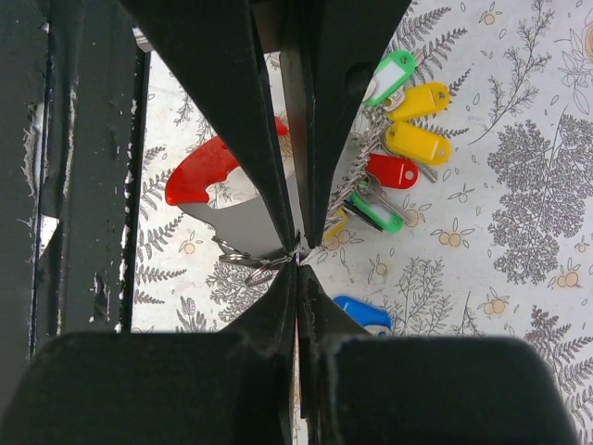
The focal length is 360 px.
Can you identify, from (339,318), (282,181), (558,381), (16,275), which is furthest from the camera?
(558,381)

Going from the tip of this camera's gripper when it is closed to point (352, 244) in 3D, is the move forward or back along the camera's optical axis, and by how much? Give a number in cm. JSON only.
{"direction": "forward", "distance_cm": 11.4}

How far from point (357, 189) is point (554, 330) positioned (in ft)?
0.610

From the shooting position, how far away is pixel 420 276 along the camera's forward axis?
26.5 cm

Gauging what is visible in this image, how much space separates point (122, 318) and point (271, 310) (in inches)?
8.21

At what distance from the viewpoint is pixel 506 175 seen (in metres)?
0.265

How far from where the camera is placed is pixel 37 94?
24.7 cm

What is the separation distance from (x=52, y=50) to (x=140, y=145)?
8.7 cm

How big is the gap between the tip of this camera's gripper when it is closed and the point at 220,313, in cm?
13.3

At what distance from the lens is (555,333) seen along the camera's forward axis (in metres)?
0.270

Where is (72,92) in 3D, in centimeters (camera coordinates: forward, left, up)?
(25.1, 15.9, 9.4)

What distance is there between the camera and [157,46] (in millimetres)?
68

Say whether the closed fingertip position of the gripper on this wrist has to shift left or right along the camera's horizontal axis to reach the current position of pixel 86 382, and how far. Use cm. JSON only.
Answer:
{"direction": "left", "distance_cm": 1.8}

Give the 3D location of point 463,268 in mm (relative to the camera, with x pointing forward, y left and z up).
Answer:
(266, -121, -31)

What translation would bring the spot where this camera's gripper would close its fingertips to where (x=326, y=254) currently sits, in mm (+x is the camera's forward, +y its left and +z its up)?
(113, -20, -1)

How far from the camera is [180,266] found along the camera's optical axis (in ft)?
0.849

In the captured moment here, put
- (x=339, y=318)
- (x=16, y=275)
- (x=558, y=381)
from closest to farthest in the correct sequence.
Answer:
(x=339, y=318), (x=16, y=275), (x=558, y=381)

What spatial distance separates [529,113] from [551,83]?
0.090 feet

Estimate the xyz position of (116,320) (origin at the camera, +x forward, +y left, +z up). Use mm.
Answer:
(258, 131, -67)

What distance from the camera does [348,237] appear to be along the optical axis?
10.35 inches

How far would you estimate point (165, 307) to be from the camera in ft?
0.851

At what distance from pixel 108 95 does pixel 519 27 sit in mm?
299

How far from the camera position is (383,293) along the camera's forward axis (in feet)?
0.868

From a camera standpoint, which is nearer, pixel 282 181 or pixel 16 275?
pixel 282 181

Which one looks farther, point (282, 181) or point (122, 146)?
point (122, 146)

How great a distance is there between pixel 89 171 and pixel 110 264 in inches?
2.64
